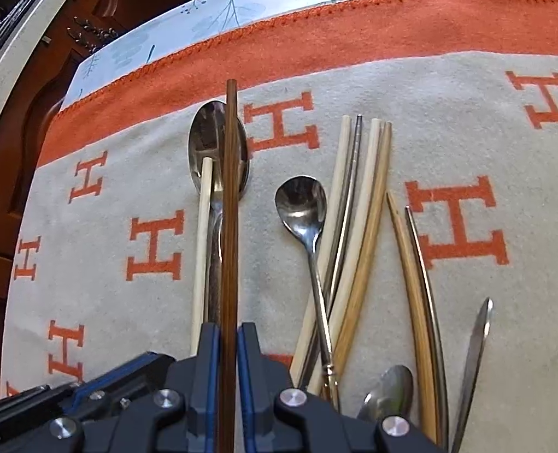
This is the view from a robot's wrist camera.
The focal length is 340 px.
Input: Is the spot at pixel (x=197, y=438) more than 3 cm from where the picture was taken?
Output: yes
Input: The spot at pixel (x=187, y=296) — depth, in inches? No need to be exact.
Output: roughly 7 in
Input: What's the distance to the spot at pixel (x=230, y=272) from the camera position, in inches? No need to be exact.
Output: roughly 5 in
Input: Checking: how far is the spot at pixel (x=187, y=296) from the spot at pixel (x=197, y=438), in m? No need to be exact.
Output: roughly 0.12 m
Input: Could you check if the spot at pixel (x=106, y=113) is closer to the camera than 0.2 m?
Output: no
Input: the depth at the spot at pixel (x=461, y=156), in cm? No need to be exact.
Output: roughly 15 cm
